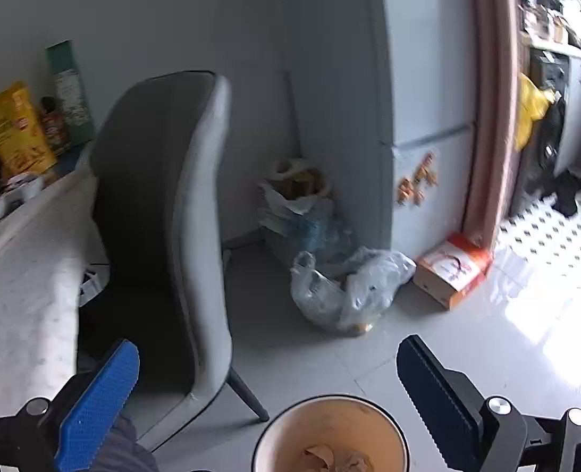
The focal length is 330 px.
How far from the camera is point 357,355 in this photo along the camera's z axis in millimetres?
984

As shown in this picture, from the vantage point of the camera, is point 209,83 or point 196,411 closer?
point 209,83

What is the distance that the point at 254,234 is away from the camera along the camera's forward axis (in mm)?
1441

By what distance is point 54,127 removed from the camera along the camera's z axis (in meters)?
0.762

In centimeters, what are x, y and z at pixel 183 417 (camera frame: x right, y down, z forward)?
(-18.3, 31.7, 48.5)

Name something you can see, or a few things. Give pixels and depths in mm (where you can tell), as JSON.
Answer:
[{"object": "clear plastic bag", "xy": [351, 287]}, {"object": "orange-and-white carton", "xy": [453, 272], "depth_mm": 1066}]

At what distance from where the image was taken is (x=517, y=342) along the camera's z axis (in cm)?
89.3

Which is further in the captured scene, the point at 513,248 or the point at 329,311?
the point at 513,248

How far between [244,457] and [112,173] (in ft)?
2.613

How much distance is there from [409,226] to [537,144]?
0.903 m

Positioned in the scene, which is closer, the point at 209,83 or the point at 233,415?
the point at 209,83

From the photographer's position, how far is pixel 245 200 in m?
1.346

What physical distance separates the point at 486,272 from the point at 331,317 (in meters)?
0.674

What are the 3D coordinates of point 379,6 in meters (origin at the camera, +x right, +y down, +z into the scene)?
(0.223, -0.547, 0.618)

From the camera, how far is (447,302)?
1.057 meters

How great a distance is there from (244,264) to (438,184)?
2.750ft

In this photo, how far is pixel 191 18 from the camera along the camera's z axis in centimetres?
88.0

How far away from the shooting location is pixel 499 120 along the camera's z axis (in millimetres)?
877
